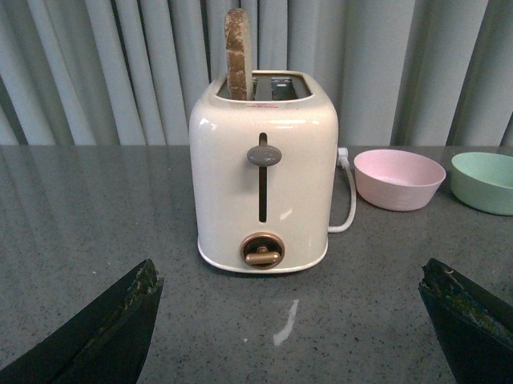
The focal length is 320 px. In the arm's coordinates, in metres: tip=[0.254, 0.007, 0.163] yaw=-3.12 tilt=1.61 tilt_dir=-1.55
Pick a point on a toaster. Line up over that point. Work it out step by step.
Toaster: at (263, 168)
Where the gripper would land: below the picture
Offset right in the picture ~ -0.002 m
Offset up in the picture ~ 0.135 m
Picture right, in the arm's axes = (cos(yaw), sin(yaw)) = (cos(-3.12), sin(-3.12)) = (-1.000, -0.022)
Picture up, in the arm's axes = (-sin(yaw), cos(yaw)) = (0.022, -1.000)
Move = offset right * picture right + offset up * picture up = -0.002 * (-1.000, -0.022) + 0.135 * (0.022, -1.000) = (0.005, -0.135) m
Goal = tip + move = (0.254, 0.007) + (0.005, -0.135) = (0.259, -0.128) m
Distance to move = sqrt(0.005**2 + (-0.135)**2) = 0.135 m
Already lined up (within 0.02 m)? 0.135 >= 0.02, so no
